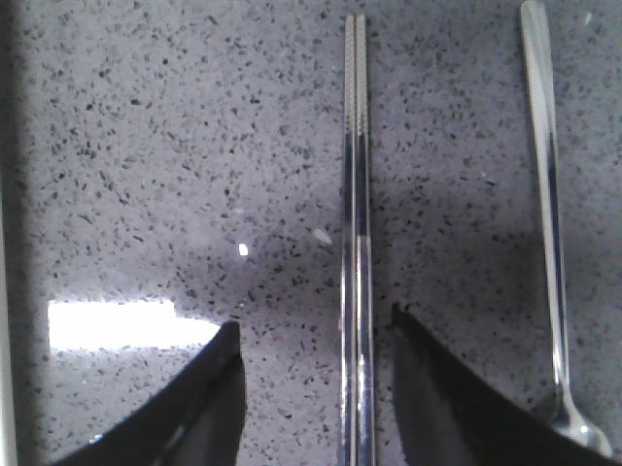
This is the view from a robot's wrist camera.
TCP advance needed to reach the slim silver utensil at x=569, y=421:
3.6 cm
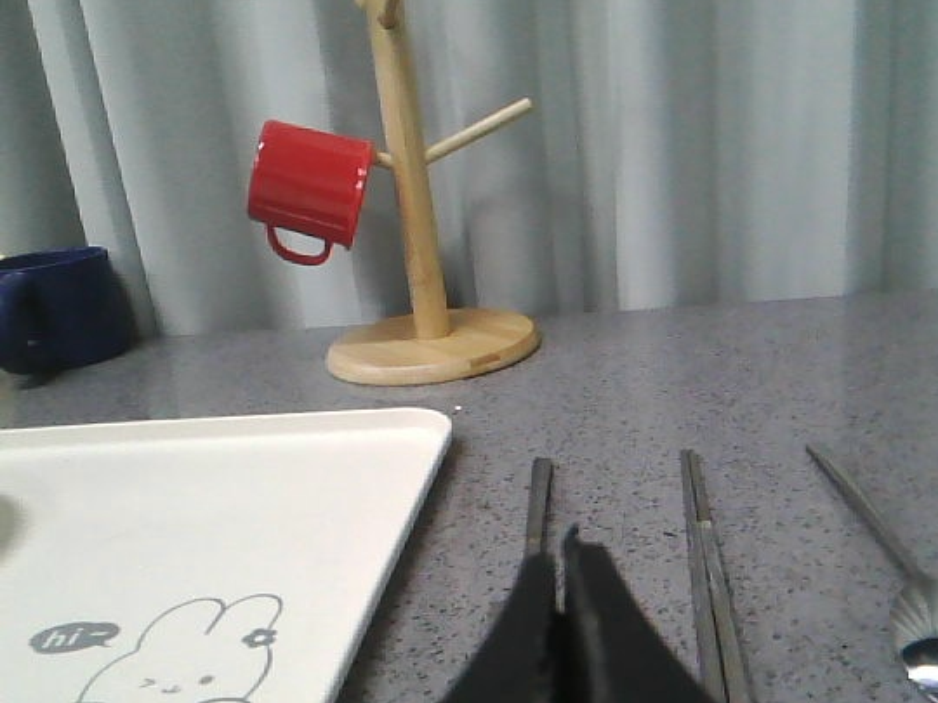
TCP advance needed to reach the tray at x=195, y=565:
20.3 cm
